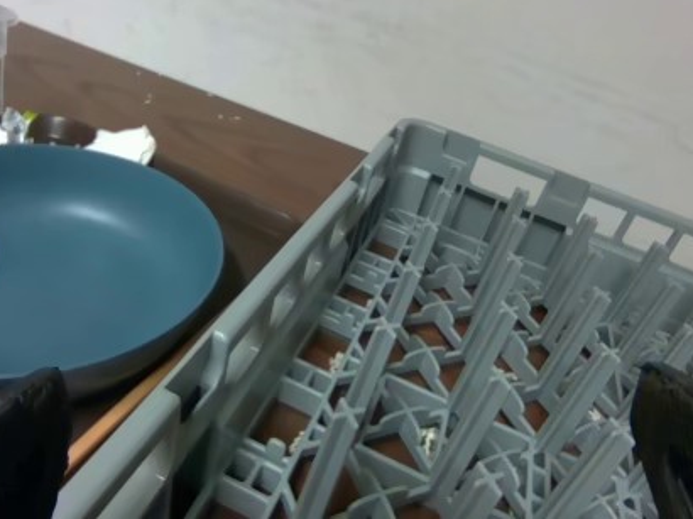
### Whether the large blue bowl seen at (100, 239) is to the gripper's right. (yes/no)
no

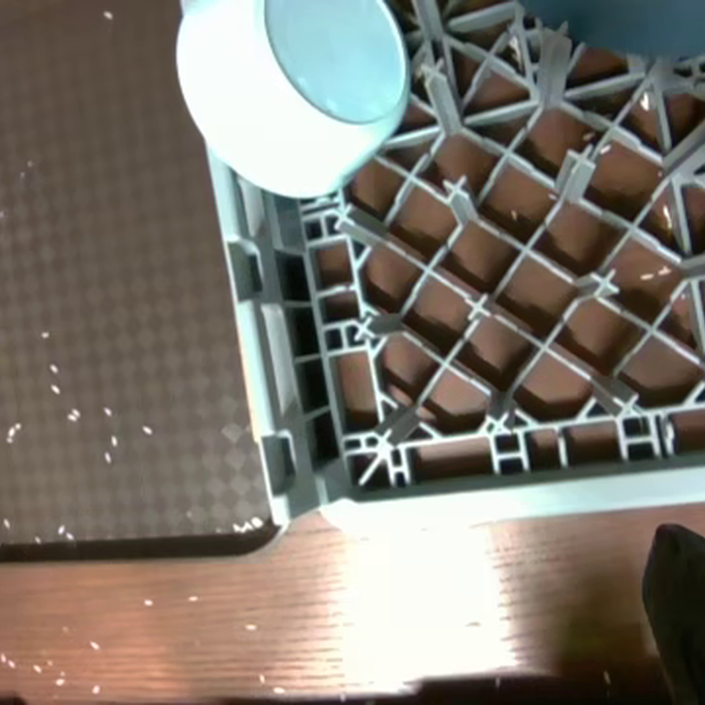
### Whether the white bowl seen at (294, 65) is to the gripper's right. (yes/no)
no

